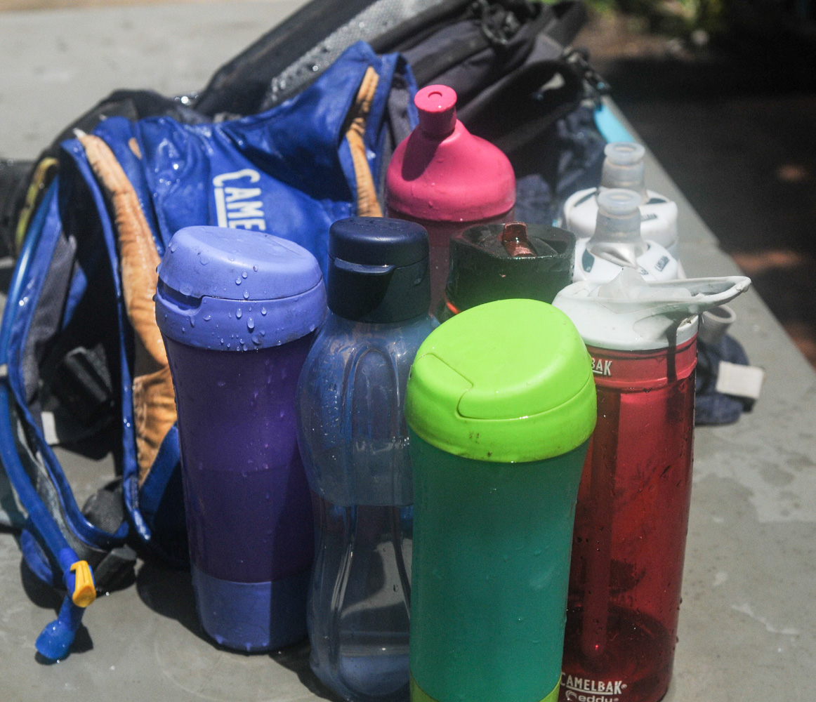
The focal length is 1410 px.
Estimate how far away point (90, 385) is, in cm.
90.0
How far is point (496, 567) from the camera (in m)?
0.63
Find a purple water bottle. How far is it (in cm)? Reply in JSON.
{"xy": [241, 422], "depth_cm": 70.1}
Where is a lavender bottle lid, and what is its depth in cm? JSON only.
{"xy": [237, 290], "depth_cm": 66.9}
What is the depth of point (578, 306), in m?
0.66
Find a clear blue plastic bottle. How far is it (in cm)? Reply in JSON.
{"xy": [363, 455], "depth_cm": 68.5}
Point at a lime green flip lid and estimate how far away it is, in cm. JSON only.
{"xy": [503, 385], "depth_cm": 59.9}
